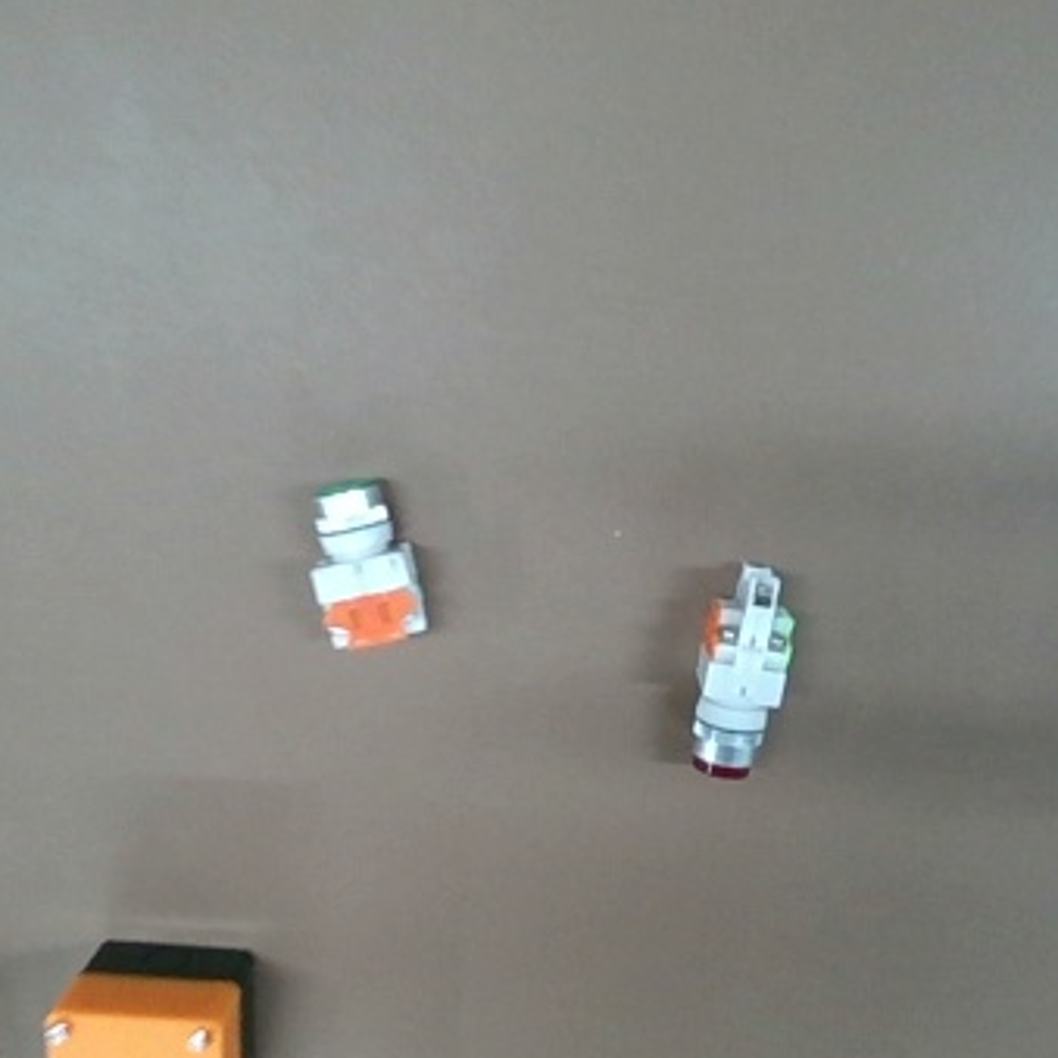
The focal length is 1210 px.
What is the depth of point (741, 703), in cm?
47.2
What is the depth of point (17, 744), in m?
0.520
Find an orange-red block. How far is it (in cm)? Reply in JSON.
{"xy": [366, 569], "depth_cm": 46.8}
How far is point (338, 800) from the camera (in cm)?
52.4
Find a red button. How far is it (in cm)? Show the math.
Location: (747, 669)
Edges: (722, 774), (764, 566)
Size in pixels = √((764 - 722)² + (774 - 566)²) = 212 px
Physical size ≈ 8.4 cm
Distance from the camera = focal length · physical size / size in pixels = 1210 · 8.4 / 212 = 47.9 cm
